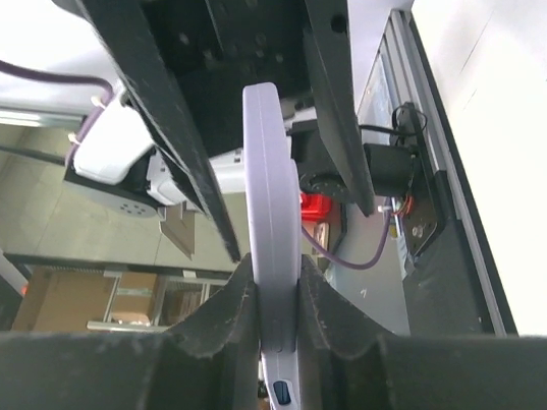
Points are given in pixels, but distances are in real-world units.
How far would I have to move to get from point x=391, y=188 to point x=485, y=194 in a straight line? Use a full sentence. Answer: The estimated distance from point x=485, y=194 to point x=391, y=188 is 13.6 cm.
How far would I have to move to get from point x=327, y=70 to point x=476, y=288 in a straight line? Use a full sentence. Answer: The estimated distance from point x=476, y=288 to point x=327, y=70 is 25.3 cm.
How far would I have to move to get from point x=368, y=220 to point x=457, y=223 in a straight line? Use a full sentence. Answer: The estimated distance from point x=457, y=223 to point x=368, y=220 is 28.6 cm.
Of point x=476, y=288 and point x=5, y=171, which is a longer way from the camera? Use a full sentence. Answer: Out of point x=476, y=288 and point x=5, y=171, the one further from the camera is point x=5, y=171.
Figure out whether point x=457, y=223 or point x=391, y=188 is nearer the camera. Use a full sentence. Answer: In the comparison between point x=391, y=188 and point x=457, y=223, the closer to the camera is point x=457, y=223.
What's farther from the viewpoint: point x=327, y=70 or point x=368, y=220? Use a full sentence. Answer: Comparing point x=327, y=70 with point x=368, y=220, the object at greater depth is point x=368, y=220.
